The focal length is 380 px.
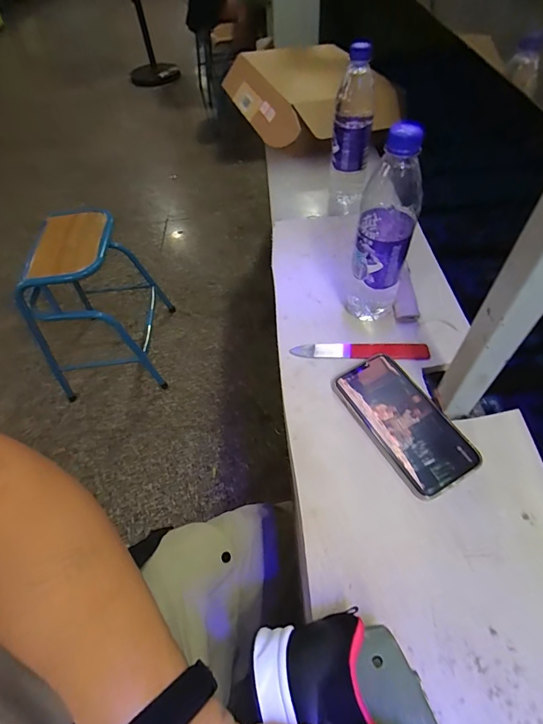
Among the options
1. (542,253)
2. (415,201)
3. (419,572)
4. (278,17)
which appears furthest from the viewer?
(278,17)

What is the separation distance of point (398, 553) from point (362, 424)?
0.422 feet

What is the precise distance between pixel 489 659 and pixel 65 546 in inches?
13.14

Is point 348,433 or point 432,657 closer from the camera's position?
point 432,657

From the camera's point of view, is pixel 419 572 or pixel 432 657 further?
pixel 419 572

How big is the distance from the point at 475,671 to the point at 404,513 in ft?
0.40

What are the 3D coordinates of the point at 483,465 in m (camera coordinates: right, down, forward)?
(0.215, 0.105, 0.389)

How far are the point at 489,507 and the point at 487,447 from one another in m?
0.06

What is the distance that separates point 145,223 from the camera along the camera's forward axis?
1.92m

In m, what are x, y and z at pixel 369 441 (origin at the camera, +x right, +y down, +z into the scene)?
(0.104, 0.085, 0.411)

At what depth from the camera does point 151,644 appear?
9.30 inches

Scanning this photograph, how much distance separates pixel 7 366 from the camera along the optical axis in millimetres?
1485

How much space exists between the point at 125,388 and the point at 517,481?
1243mm

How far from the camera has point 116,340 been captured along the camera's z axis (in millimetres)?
1497

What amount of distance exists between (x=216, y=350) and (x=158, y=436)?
1.242 feet

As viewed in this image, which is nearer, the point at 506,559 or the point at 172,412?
the point at 506,559

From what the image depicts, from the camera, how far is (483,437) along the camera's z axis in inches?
15.87

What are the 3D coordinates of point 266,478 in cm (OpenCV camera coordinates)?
(-1.6, 34.5, 113.6)

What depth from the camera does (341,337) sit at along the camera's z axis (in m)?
0.50

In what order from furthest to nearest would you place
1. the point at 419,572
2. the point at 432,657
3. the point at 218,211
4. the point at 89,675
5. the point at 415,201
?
1. the point at 218,211
2. the point at 415,201
3. the point at 419,572
4. the point at 432,657
5. the point at 89,675

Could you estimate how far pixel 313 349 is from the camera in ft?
1.61

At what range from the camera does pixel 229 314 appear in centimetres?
150.7

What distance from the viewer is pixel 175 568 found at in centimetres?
48.1
